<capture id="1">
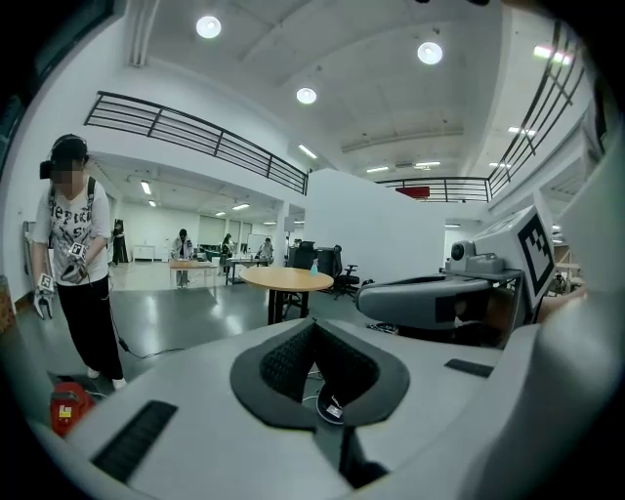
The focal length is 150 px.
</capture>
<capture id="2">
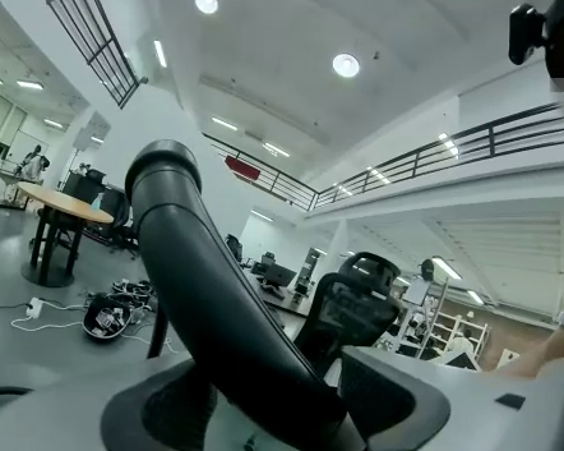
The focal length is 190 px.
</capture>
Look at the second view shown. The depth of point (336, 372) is 0.76 metres.
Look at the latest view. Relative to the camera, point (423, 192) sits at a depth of 2.35 metres.
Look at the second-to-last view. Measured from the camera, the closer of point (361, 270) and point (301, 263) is point (301, 263).
